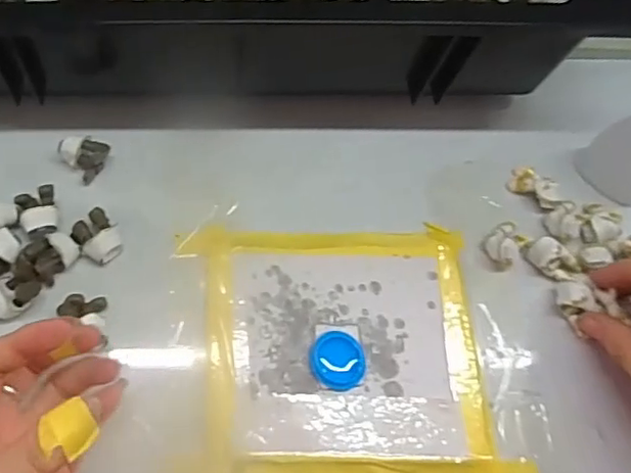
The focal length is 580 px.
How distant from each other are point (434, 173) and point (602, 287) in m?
0.109

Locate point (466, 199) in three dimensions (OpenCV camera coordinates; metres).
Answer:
(0.093, -0.026, 0.393)

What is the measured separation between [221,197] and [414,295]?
0.420ft

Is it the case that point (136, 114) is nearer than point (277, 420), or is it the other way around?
point (277, 420)

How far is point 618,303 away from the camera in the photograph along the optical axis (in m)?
0.362

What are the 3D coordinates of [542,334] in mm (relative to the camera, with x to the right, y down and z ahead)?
(123, 51, 366)

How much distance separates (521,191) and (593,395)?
4.73 inches

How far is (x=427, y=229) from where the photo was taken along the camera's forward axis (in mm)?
376

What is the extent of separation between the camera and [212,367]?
0.322 m

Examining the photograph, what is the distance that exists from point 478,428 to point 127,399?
185mm

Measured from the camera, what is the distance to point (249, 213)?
36.1 centimetres

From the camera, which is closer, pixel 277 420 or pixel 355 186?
pixel 277 420

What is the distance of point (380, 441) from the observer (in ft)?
1.070

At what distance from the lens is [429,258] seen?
36.8cm

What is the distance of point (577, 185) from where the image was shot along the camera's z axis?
40.3 centimetres

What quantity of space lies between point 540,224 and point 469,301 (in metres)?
0.072

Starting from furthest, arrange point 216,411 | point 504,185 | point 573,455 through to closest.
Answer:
point 504,185
point 573,455
point 216,411

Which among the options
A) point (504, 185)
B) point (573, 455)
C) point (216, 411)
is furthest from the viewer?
point (504, 185)

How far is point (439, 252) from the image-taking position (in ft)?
1.215

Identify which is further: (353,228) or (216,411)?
(353,228)

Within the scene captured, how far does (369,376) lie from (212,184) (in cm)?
14.4

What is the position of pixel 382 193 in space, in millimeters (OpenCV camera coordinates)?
(40, -29, 382)

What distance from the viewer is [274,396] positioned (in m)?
0.323
